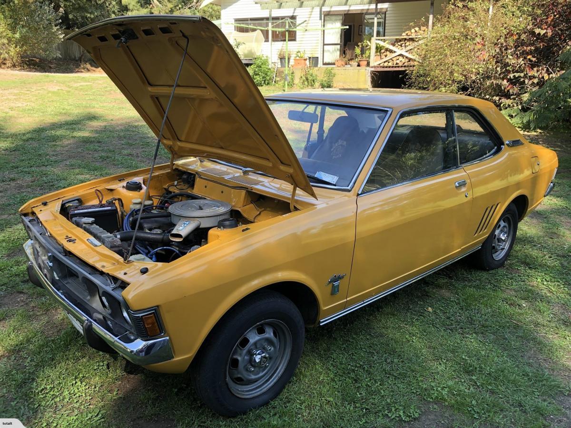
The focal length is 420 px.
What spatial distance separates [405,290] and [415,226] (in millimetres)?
1031

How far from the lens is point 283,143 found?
236 cm

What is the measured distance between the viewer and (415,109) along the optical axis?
3.14 meters

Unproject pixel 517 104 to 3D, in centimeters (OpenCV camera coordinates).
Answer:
(594, -281, 1078)

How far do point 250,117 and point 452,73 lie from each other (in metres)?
10.6

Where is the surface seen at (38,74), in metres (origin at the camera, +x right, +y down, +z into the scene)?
(-10.20, -5.76, 17.38)

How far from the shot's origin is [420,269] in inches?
126

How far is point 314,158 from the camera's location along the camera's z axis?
3.16m

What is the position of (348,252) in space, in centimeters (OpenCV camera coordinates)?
(39, 24, 261)

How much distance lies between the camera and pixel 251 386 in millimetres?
2465

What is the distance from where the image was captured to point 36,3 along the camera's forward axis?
1855cm

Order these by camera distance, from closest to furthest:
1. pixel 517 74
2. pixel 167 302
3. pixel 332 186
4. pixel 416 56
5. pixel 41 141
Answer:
pixel 167 302 < pixel 332 186 < pixel 41 141 < pixel 517 74 < pixel 416 56

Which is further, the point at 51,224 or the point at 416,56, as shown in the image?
the point at 416,56

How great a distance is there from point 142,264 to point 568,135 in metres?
11.6

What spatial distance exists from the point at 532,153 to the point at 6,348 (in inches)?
187

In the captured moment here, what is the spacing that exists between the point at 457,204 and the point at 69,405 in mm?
2968

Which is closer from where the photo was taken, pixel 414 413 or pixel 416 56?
pixel 414 413

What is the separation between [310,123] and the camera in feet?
11.3

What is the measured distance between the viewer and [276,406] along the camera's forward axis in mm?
2502

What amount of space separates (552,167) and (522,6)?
7896 mm

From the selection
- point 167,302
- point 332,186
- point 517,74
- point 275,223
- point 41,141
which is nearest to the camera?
point 167,302

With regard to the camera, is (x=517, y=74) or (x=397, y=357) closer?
(x=397, y=357)

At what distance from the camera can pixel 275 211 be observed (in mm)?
2984
